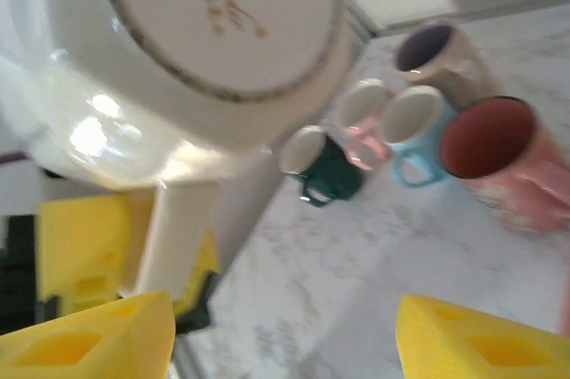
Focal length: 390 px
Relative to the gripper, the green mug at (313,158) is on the right.
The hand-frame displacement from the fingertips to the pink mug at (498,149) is 21.0 cm to the right, 7.5 cm down and 28.5 cm forward.
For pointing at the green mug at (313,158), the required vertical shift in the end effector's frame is down.
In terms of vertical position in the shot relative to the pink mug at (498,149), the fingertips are further down.
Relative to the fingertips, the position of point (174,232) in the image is higher.
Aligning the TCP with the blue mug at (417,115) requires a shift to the right.
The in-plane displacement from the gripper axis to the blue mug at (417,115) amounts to 15.5 cm to the right and 6.9 cm down.
